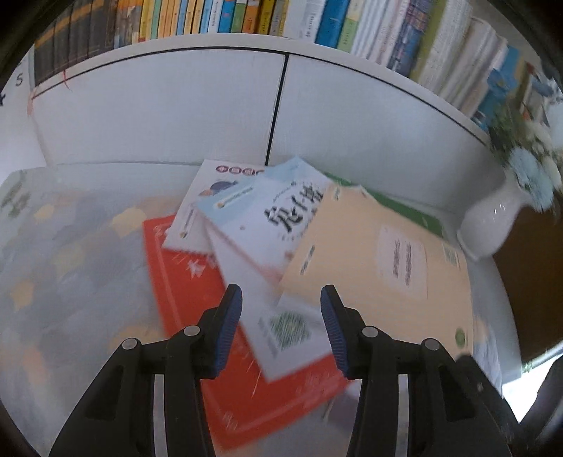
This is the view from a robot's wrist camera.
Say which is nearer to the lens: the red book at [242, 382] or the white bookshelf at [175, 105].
the red book

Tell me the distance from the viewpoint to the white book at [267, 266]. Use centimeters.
17.8 cm

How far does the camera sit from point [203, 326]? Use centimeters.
8.2 cm

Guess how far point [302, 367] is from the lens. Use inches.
5.3 in

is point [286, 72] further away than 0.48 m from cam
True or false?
false

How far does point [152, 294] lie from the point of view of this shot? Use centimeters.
16.2 cm

